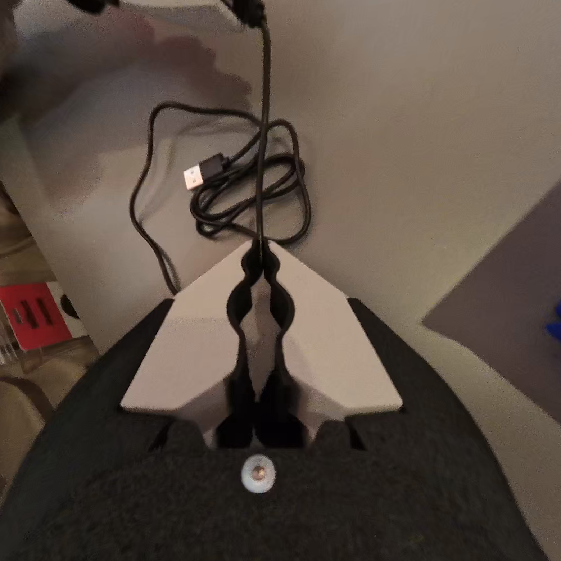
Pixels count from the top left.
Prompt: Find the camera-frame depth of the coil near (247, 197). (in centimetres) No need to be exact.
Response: 17 centimetres

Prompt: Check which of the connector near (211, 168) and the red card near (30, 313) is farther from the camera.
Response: the red card

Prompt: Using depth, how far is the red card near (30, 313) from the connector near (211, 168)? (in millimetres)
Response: 174 millimetres

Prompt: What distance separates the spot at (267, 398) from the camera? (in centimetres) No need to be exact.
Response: 15 centimetres

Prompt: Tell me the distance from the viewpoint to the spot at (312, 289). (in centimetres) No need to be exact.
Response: 10 centimetres

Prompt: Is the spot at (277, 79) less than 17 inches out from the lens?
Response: yes

